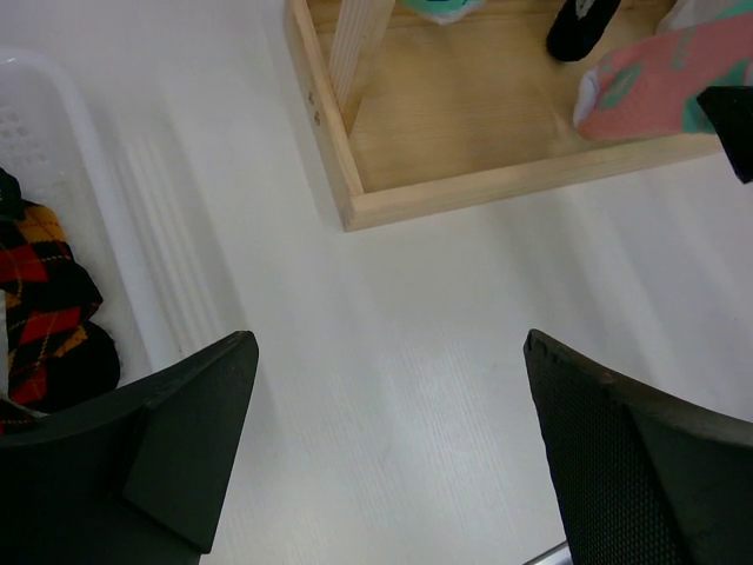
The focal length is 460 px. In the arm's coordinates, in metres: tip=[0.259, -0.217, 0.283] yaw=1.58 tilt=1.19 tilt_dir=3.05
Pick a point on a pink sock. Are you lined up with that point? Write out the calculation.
Pink sock: pixel (639, 93)
Going straight down, the gripper lands at: (308, 396)
Error right in the image ≈ 0.284 m
Error up in the image ≈ 0.275 m
Image right, in the arm's axes = (cos(yaw), sin(yaw)) = (cos(1.58), sin(1.58)) = (-0.009, 1.000)
Image up, in the arm's axes = (-sin(yaw), cos(yaw)) = (-1.000, -0.009)
Move = error right × image right + error up × image up = 0.284 × (-0.009, 1.000) + 0.275 × (-1.000, -0.009) = (-0.278, 0.282) m
New position = tip + move = (0.259, -0.217) + (-0.278, 0.282) = (-0.019, 0.065) m
Distance to move = √((-0.278)² + 0.282²) = 0.396 m
Lined up (within 0.02 m)? 0.396 ≥ 0.02, so no
